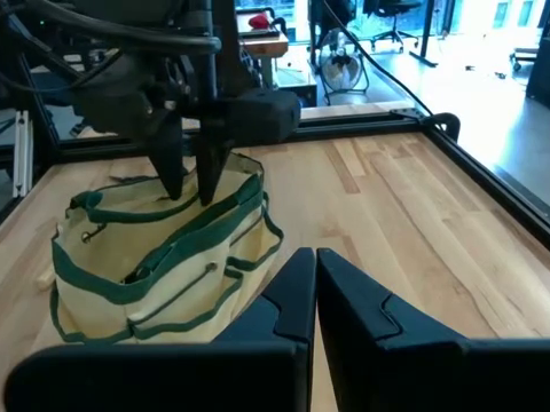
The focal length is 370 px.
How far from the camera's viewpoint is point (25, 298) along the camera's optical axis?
42.8 cm

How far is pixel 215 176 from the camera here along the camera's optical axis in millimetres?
306

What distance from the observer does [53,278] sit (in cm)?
44.4

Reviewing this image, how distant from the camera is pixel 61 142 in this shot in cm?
72.6

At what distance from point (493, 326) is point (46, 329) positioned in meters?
0.451

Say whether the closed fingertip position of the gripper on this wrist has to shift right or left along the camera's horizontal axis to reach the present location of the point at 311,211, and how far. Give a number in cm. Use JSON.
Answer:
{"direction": "right", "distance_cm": 3.9}

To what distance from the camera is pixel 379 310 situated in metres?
0.069

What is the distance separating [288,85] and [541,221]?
1.978 meters

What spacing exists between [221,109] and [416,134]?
55.9 centimetres

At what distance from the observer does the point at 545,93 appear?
2.906 metres

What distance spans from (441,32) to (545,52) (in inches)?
72.68

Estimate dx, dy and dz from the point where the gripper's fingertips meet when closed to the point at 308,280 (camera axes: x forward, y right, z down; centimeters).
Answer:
(-2.6, -0.6, -0.1)

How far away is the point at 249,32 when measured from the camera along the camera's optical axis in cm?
171.0

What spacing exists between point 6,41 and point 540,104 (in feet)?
11.758

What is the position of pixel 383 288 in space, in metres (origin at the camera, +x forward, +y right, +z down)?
(0.079, 0.023, 0.018)

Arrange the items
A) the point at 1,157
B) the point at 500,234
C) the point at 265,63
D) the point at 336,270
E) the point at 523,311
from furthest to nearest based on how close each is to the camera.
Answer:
the point at 265,63
the point at 1,157
the point at 500,234
the point at 523,311
the point at 336,270

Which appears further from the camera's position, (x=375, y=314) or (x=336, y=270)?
(x=336, y=270)

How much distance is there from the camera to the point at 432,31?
4502mm

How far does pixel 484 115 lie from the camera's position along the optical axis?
287.5 cm

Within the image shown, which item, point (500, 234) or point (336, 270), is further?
point (500, 234)

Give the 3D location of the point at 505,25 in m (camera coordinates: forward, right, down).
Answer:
(4.220, 2.698, -2.107)

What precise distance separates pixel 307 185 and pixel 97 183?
35.6 cm

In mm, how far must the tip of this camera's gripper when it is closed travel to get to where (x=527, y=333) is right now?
347

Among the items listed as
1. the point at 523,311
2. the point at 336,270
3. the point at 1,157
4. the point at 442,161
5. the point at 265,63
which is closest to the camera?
the point at 336,270

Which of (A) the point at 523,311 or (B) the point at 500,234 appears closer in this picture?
(A) the point at 523,311

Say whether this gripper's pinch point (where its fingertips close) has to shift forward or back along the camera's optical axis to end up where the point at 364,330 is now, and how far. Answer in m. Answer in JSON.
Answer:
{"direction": "back", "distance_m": 0.044}

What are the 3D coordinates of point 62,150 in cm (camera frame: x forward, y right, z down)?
(71.3, -40.3, -10.5)
